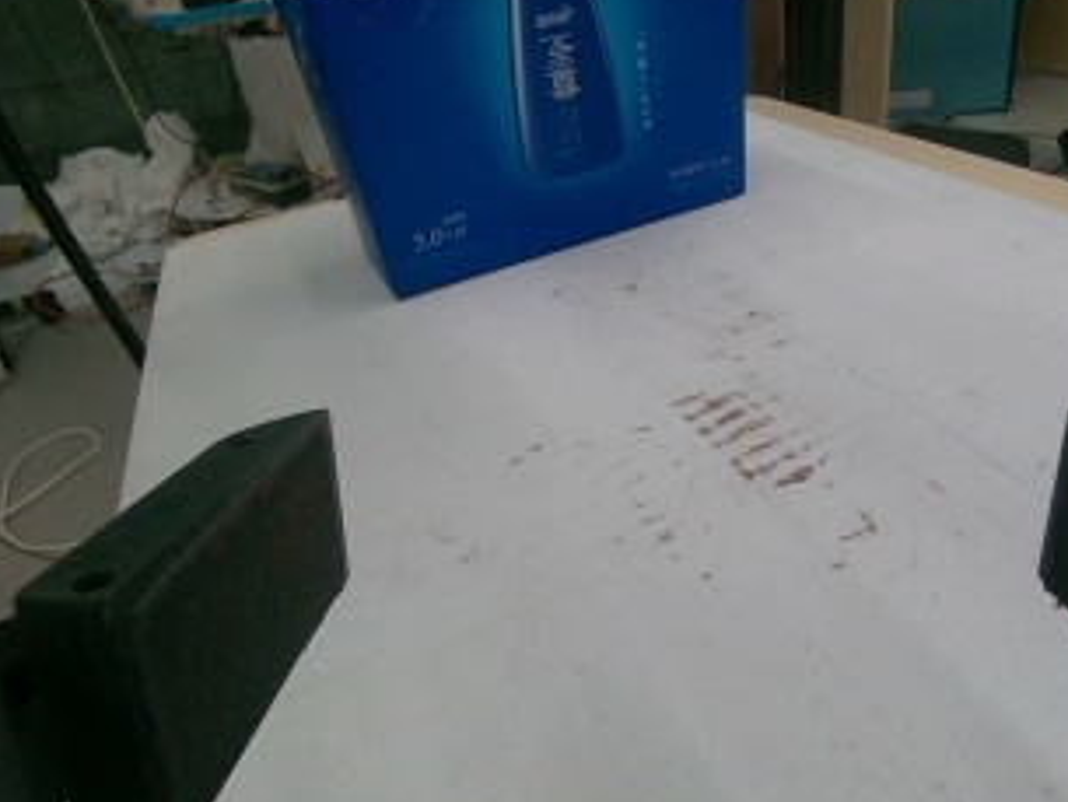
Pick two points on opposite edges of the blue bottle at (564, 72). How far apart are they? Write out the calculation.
Actual span ≈ 5.7 cm
Opposite edges: (515, 80), (612, 66)
Span in the image = √((612 - 515)² + (80 - 66)²) = 98 px
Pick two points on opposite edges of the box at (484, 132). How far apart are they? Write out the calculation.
Actual span ≈ 24.9 cm
Opposite edges: (330, 141), (740, 119)
Span in the image = √((740 - 330)² + (141 - 119)²) = 411 px
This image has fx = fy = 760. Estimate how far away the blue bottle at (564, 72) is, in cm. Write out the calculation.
Depth = focal length · actual span / span in the image = 760 · 5.7 / 98 = 44.2 cm
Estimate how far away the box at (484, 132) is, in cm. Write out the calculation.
Depth = focal length · actual span / span in the image = 760 · 24.9 / 411 = 46.0 cm
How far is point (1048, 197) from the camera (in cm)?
47.7
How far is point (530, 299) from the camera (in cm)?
42.8
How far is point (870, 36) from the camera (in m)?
2.560
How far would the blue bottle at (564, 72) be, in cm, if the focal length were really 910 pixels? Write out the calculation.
Depth = focal length · actual span / span in the image = 910 · 5.7 / 98 = 52.9 cm
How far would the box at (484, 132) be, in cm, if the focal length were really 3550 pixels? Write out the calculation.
Depth = focal length · actual span / span in the image = 3550 · 24.9 / 411 = 215.1 cm
